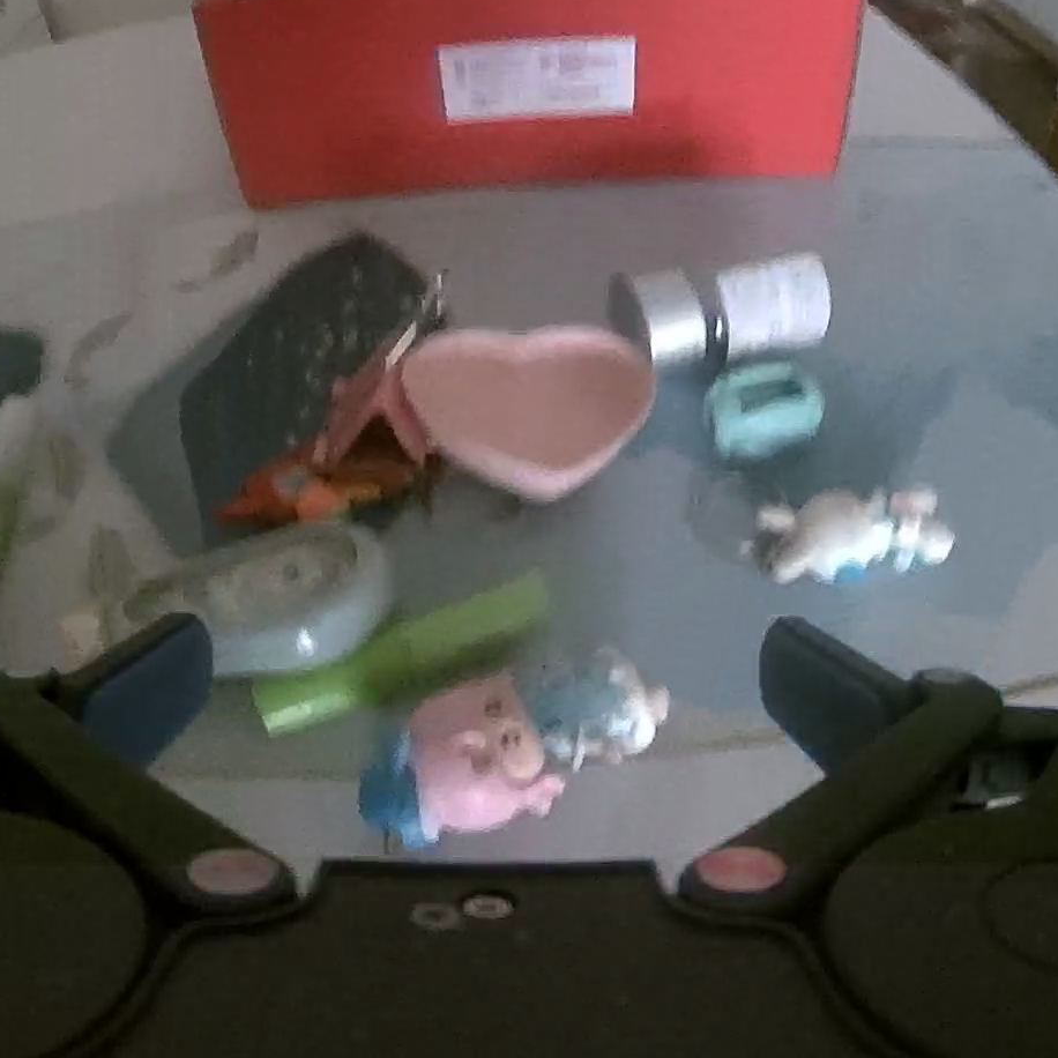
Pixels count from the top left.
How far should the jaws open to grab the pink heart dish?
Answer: 0.065 metres
